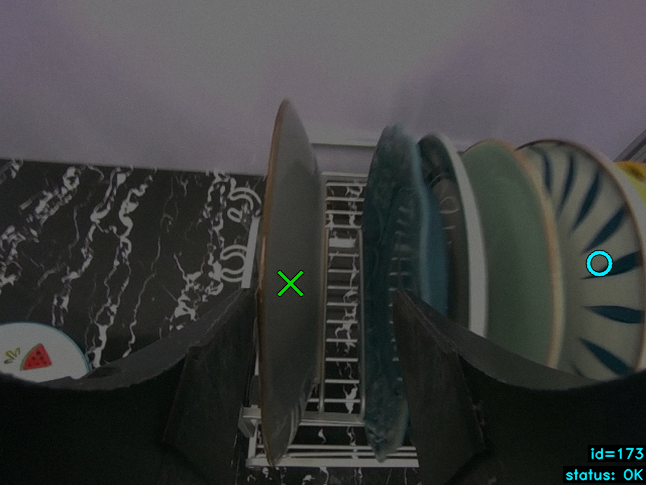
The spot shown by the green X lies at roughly 170 mm from the camera.
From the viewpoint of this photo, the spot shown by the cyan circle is 203 mm away.
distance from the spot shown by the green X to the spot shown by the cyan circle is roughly 161 mm
